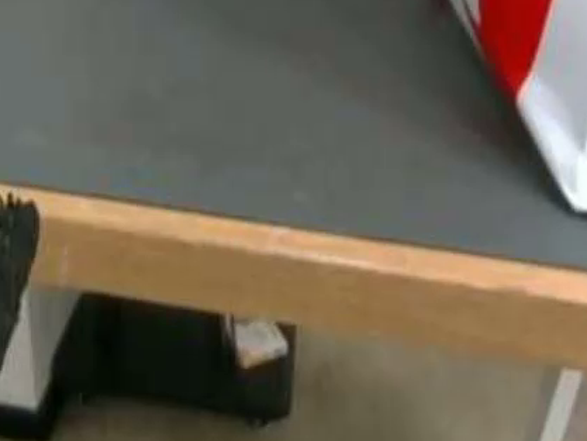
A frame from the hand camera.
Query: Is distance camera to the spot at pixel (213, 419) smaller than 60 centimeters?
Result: No
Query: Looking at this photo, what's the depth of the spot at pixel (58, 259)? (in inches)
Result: 10.3 inches
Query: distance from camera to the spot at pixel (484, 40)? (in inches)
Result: 12.0 inches
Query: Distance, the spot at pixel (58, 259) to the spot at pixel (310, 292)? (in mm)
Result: 97 millimeters
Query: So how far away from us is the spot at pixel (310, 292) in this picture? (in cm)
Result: 25.8 centimeters
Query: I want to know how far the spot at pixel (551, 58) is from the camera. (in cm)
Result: 26.7 centimeters
